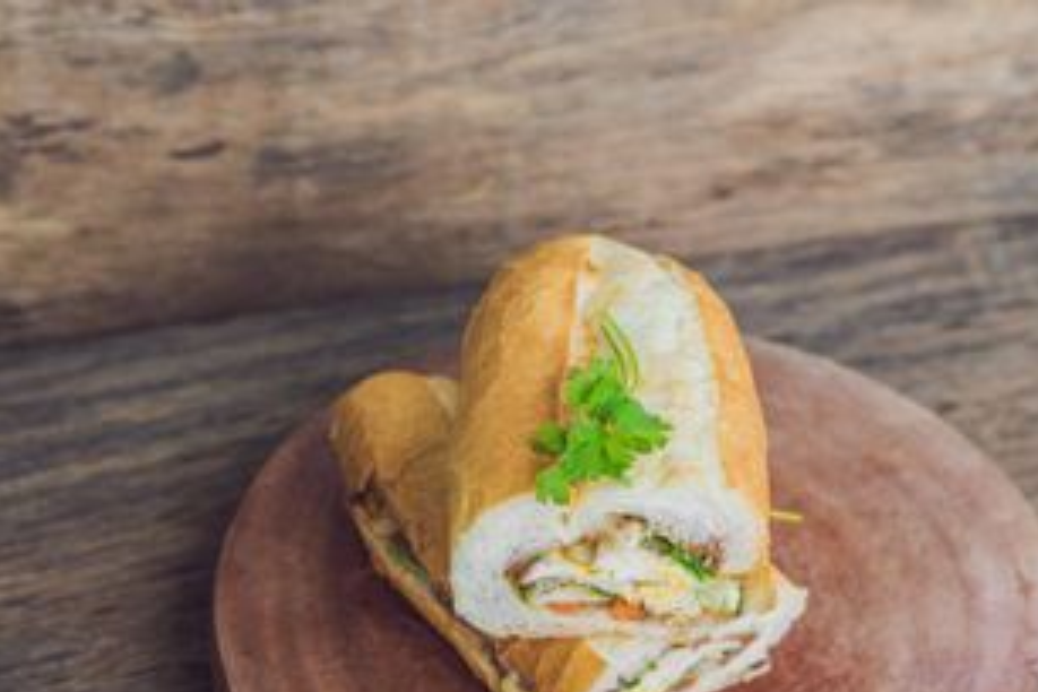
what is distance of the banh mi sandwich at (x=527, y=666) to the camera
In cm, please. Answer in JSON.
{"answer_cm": 82.3}
